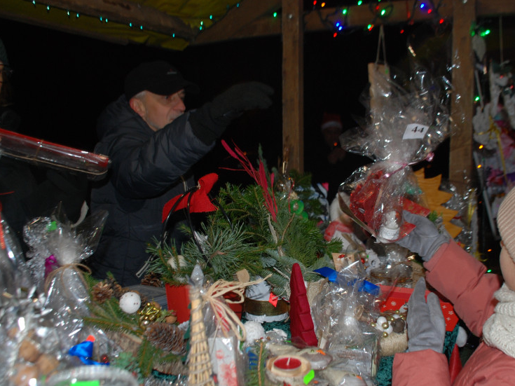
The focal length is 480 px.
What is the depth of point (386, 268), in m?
1.376
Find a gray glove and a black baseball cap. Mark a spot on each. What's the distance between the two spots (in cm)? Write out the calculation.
Gray glove: at (228, 109), depth ≈ 129.3 cm
Black baseball cap: at (156, 80), depth ≈ 159.1 cm
Difference in the image plane ≈ 32.4 cm
Depth difference = 159.1 - 129.3 = 29.8 cm
Total distance = √(difference in the image plane² + depth difference²) = √(32.4² + 29.8²) = 44.0 cm
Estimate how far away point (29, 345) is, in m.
0.783
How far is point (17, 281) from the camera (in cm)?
92.8
